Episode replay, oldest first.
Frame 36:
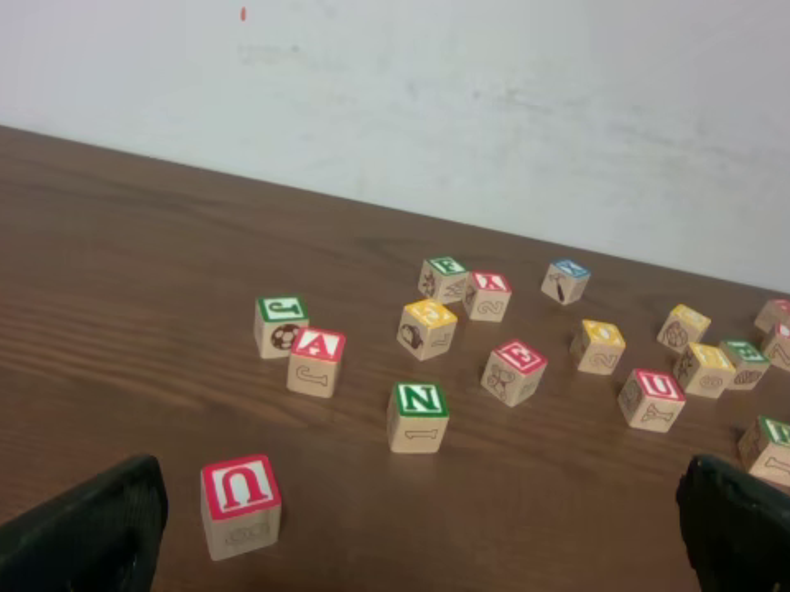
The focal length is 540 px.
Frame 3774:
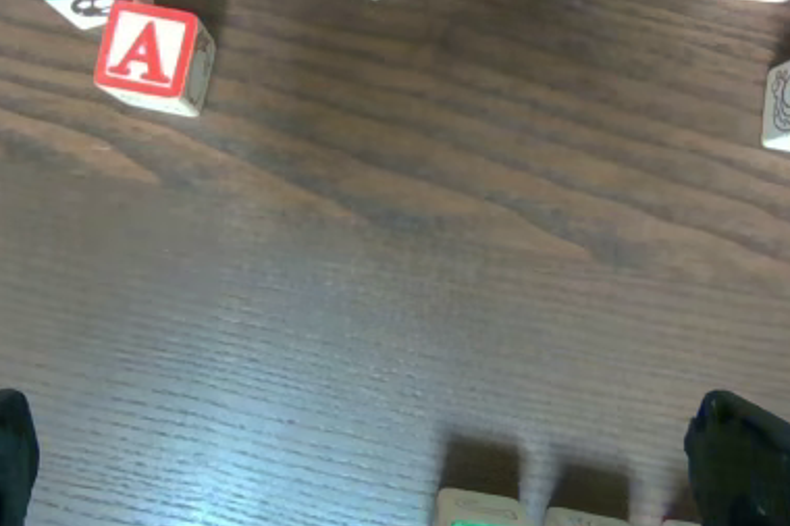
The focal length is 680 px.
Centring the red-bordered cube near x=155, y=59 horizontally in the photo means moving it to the right.
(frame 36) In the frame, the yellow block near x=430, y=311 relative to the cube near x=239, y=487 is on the right.
